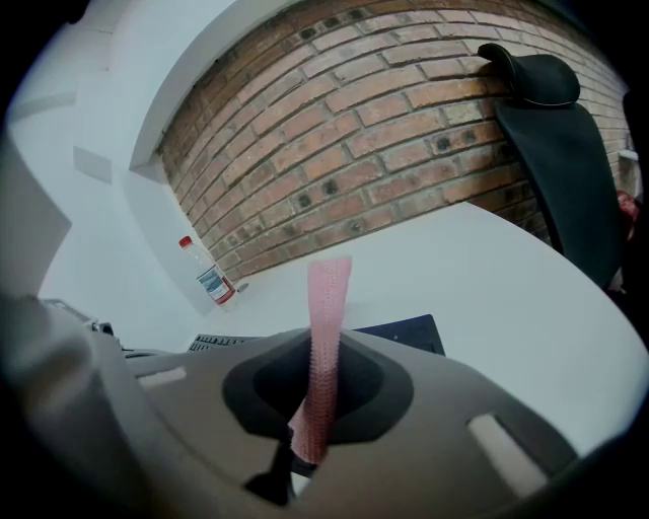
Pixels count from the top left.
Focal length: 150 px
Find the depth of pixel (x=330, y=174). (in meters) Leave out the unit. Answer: 0.348
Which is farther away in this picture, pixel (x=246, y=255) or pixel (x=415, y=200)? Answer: pixel (x=246, y=255)
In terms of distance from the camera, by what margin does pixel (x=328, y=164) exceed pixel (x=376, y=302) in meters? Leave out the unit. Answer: 0.145
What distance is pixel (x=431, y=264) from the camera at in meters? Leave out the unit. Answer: 0.198
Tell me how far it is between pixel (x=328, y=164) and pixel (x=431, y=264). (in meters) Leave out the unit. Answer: 0.307
